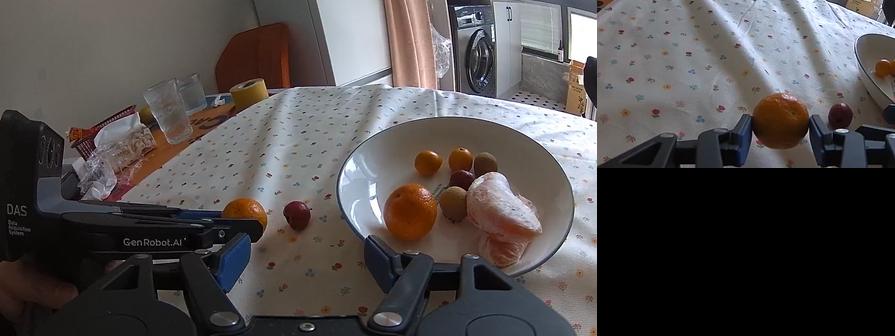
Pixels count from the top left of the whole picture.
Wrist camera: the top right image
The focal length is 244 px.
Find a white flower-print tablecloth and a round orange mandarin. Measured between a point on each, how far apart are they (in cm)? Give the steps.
White flower-print tablecloth: at (680, 47), depth: about 25.0 cm
Round orange mandarin: at (780, 121), depth: about 14.4 cm
Gap in the image plane: about 12.2 cm
Depth gap = 25.0 - 14.4 = 10.6 cm
Total distance = sqrt(gap in the image plane^2 + depth gap^2) = sqrt(12.2^2 + 10.6^2) = 16.2 cm
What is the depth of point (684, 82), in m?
0.211
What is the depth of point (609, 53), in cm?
20.1
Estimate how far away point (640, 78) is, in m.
0.195
